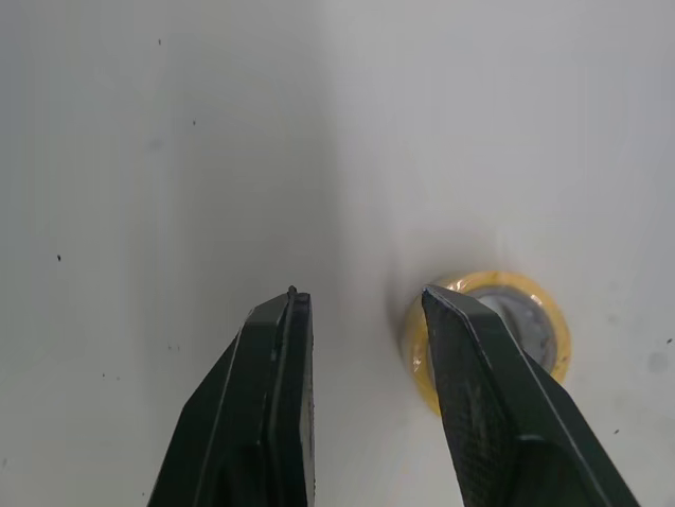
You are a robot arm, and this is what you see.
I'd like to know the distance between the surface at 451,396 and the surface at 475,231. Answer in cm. 5.5 centimetres.
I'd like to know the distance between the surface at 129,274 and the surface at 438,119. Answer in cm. 9.9 centimetres.
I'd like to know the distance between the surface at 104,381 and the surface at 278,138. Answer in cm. 8.5 centimetres.
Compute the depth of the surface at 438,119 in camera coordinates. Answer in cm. 11.9 centimetres.
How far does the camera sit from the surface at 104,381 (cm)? 11.8 centimetres.
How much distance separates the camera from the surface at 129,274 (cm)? 11.8 centimetres.
